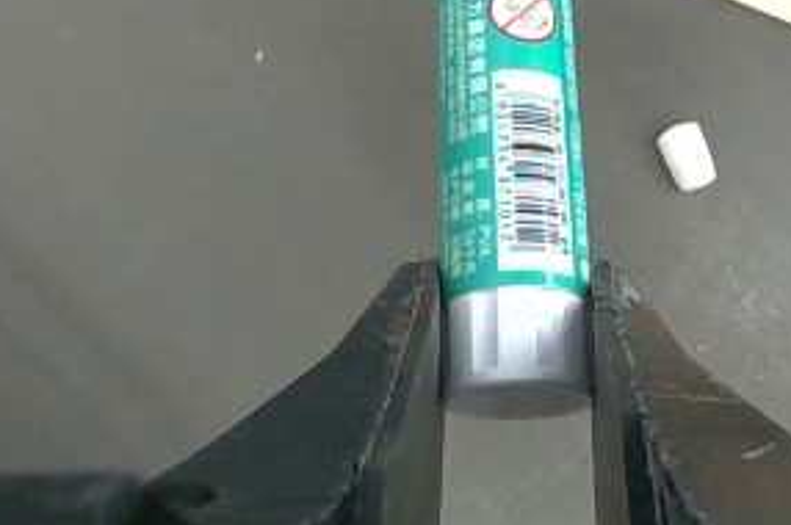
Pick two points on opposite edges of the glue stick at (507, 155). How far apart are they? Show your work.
Physical span ≈ 1.9 cm
Opposite edges: (439, 156), (578, 155)
Apparent span = √((578 − 439)² + (156 − 155)²) = 139 px
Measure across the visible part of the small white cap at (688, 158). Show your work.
Physical span ≈ 2.5 cm
Opposite edges: (674, 125), (702, 188)
Apparent span = √((702 − 674)² + (188 − 125)²) = 69 px
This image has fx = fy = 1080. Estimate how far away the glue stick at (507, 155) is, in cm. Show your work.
Depth = focal length × physical span ÷ apparent span = 1080 × 1.9 ÷ 139 = 14.8 cm
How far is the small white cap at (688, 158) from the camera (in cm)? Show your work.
Depth = focal length × physical span ÷ apparent span = 1080 × 2.5 ÷ 69 = 39.1 cm
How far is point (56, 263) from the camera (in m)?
0.337
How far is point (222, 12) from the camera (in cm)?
37.2
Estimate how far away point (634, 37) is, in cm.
41.0
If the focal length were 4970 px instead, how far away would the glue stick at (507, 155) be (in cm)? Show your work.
Depth = focal length × physical span ÷ apparent span = 4970 × 1.9 ÷ 139 = 67.9 cm
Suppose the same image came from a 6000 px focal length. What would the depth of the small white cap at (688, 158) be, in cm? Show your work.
Depth = focal length × physical span ÷ apparent span = 6000 × 2.5 ÷ 69 = 217.4 cm
